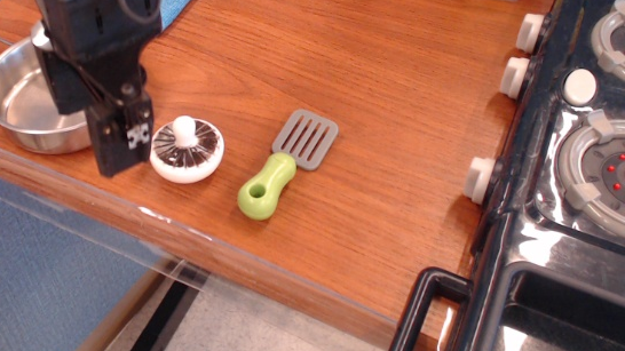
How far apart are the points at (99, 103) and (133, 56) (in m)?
0.026
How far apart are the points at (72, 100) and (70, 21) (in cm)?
8.8
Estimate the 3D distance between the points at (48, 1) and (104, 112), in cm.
5.5
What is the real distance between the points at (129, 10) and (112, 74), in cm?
3.2
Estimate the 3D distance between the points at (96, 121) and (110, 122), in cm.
0.6
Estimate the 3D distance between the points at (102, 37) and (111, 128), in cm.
4.2
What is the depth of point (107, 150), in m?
0.321
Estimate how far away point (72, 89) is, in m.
0.375
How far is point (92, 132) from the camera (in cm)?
32.3
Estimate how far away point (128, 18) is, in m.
0.318
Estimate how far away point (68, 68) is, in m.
0.370
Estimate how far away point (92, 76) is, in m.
0.305
